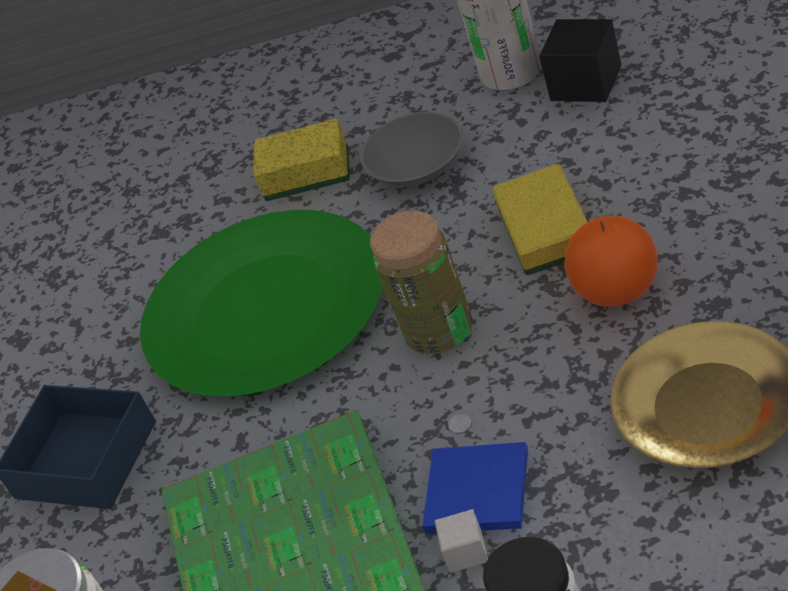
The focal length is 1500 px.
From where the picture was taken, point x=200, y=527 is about 1.20 metres away.
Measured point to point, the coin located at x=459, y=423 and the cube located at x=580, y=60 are 0.42 metres apart.
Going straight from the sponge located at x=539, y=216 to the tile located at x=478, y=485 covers 0.29 metres.
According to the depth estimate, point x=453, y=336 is 1.28 metres from the camera.
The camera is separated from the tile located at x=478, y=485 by 1.17 metres.
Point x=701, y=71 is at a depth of 1.47 metres.
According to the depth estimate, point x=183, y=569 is 1.18 metres from the camera.
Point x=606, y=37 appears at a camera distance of 1.46 metres.
